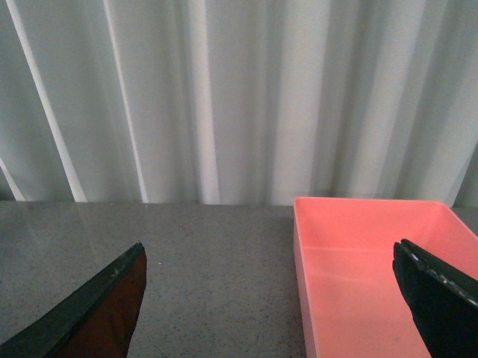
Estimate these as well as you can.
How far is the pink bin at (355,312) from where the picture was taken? 421 mm.
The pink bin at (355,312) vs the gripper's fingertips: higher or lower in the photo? Lower.
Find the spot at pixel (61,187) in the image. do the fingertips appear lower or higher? Lower.
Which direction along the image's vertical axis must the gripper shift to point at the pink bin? Down.
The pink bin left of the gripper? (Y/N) N.
